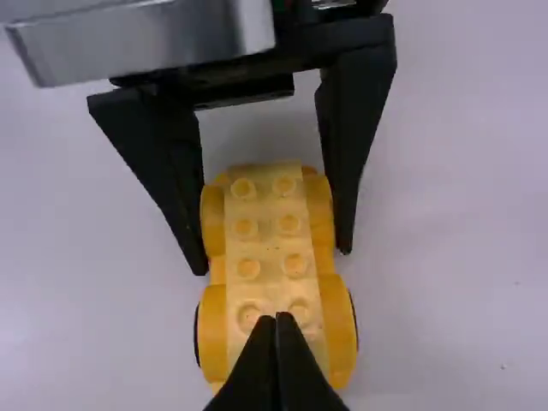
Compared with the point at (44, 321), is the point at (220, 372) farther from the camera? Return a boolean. false
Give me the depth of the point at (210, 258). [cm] 13.5 cm
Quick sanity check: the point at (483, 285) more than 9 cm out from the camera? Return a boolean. true
